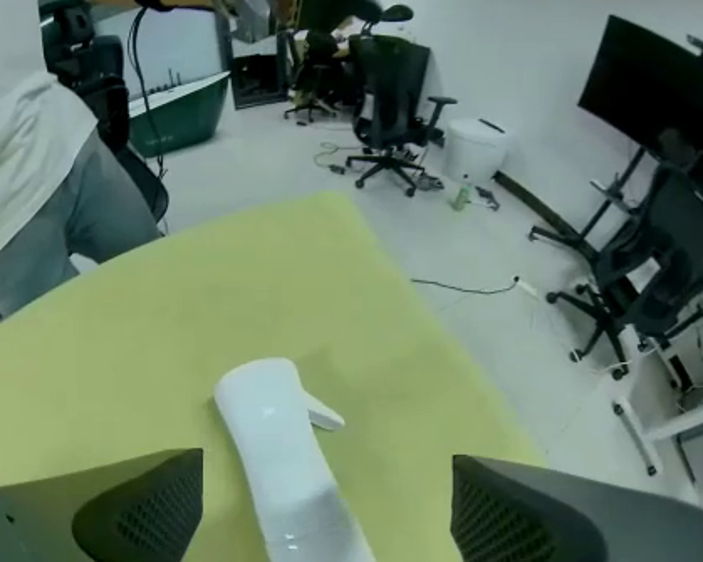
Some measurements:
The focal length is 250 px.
Operator: Are the camera and the green table located at (118, 343) separated by more than 150 mm?
Robot: Yes
Operator: Quick one: depth of the spray bottle located at (302, 537)? Answer in a sentence.
Robot: Measured from the camera, the spray bottle located at (302, 537) is 84 mm away.
Operator: what depth is pixel (306, 507) at
Tell me briefly.
Robot: The camera depth at pixel (306, 507) is 95 mm.
Operator: How far is pixel (333, 176) from where the picture was taken? Tell me briefly.
Robot: The distance between the lens and pixel (333, 176) is 1973 mm.
